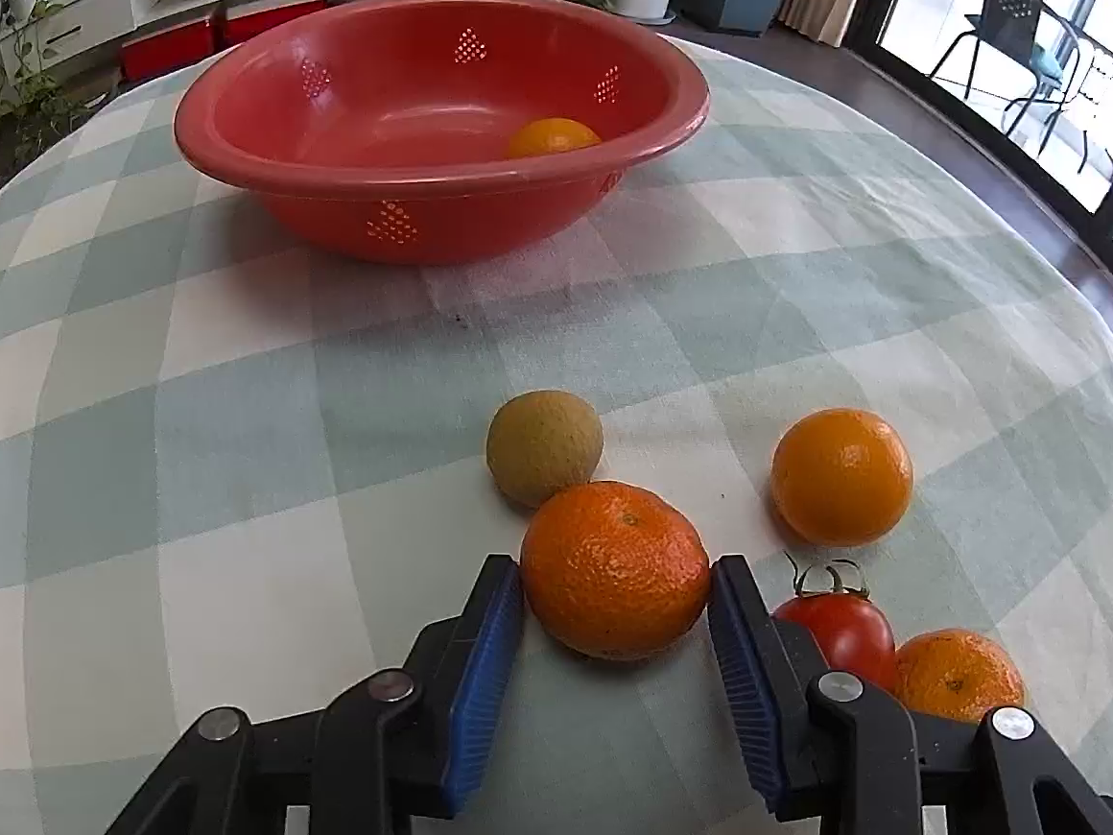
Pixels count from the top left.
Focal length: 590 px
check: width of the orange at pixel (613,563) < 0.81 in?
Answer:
No
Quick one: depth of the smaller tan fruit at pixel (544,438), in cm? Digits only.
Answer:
13
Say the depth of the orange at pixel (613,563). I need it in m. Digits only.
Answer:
0.11
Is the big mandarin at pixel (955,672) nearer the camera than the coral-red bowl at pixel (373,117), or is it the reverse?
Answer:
big mandarin
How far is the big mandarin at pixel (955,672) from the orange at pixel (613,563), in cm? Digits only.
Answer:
8
